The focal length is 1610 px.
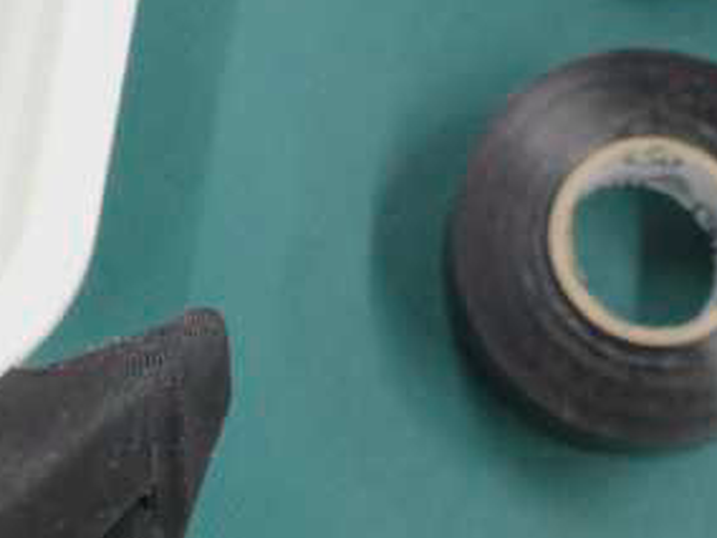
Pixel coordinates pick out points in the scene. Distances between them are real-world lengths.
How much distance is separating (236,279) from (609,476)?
0.244ft

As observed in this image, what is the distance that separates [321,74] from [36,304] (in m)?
0.081

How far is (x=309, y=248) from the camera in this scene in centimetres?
28.7

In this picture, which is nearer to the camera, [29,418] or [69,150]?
[29,418]

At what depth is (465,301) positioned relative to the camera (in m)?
0.269

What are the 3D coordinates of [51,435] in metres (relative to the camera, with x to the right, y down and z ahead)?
(-0.023, 0.012, 0.120)

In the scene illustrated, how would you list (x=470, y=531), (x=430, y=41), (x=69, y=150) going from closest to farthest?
(x=69, y=150) < (x=470, y=531) < (x=430, y=41)

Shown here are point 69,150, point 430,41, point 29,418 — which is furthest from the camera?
point 430,41

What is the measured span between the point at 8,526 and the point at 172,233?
0.594 feet

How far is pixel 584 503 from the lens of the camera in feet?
0.917

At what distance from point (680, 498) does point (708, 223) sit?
5.0cm

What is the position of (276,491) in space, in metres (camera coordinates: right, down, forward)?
(-0.014, 0.038, 0.275)

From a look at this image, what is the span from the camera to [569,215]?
27.4 centimetres

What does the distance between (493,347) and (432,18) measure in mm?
69

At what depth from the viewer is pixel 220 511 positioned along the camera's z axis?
0.273m

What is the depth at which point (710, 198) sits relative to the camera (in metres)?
0.284

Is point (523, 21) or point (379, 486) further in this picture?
point (523, 21)

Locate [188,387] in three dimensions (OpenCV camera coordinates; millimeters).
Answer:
(-16, 11, 149)

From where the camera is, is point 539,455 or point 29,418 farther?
point 539,455

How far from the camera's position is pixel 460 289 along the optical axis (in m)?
0.270

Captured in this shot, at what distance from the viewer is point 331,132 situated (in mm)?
293

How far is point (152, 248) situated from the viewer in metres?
0.284
